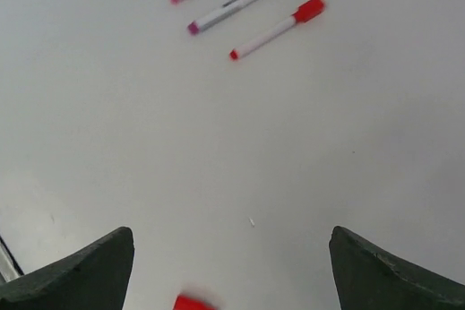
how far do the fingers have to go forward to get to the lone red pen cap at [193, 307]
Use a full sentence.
The forward offset of the lone red pen cap at [193, 307] from the gripper's fingertips along the tool axis is 2 cm.
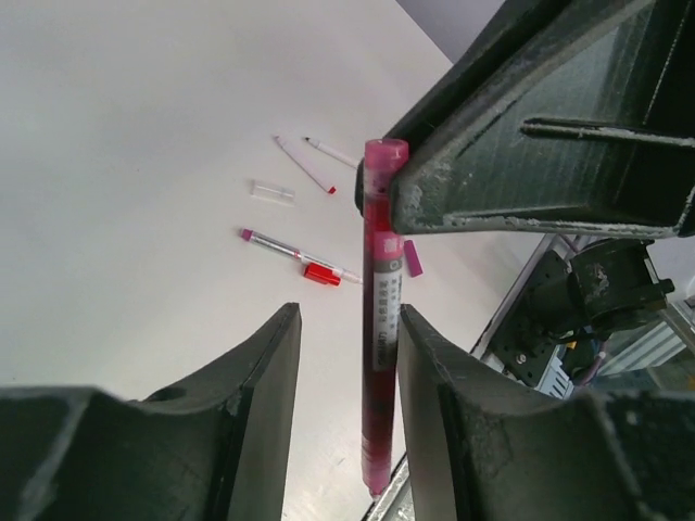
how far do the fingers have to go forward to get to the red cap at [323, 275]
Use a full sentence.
The forward offset of the red cap at [323, 275] from the gripper's fingertips along the tool axis is 16 cm.
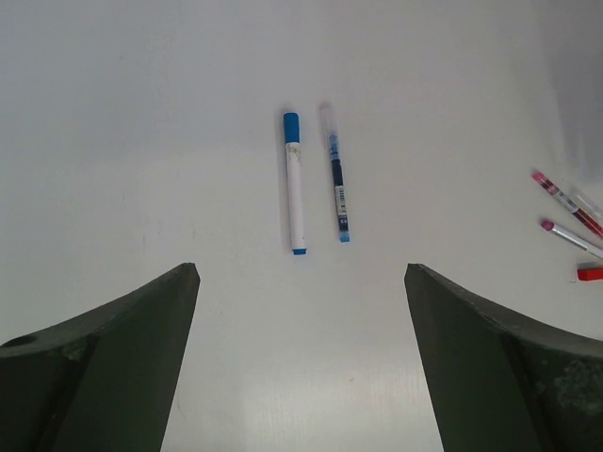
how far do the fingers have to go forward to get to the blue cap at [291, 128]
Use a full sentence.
The forward offset of the blue cap at [291, 128] from the gripper's fingertips along the tool axis is 23 cm.
